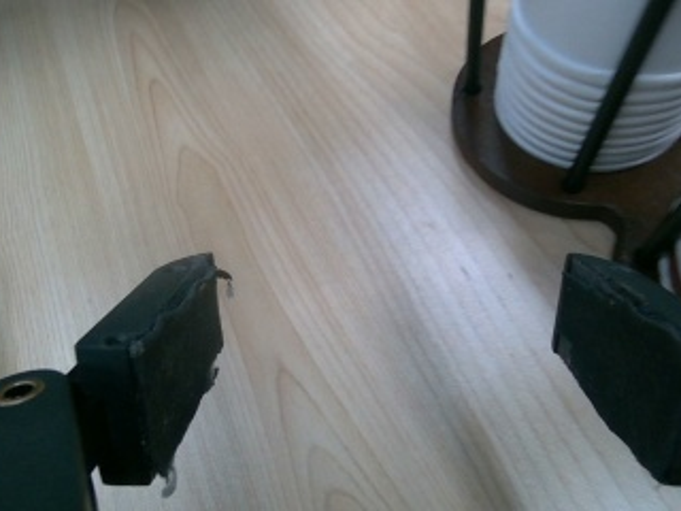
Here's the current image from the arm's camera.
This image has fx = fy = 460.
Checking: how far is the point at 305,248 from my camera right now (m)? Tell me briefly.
The point at 305,248 appears at a camera distance of 0.197 metres.

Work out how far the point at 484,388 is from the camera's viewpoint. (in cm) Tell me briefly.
The z-distance from the camera to the point at 484,388 is 16.0 centimetres.

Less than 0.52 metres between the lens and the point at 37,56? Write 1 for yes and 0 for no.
1

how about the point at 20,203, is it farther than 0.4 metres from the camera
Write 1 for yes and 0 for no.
0

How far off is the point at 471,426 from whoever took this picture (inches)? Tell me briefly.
In this image, the depth of the point at 471,426 is roughly 6.1 inches.

